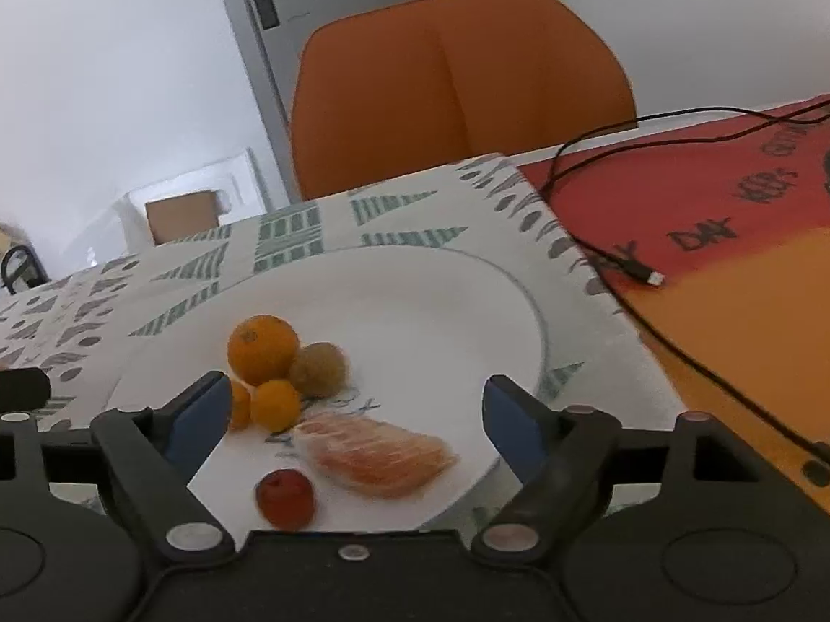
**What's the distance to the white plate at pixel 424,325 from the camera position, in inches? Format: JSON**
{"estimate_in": 10.7}

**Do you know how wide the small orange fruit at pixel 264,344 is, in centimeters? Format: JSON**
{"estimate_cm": 3.3}

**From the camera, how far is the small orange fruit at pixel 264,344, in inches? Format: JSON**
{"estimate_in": 10.3}

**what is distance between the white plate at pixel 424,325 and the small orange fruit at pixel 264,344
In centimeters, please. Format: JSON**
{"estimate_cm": 8.1}

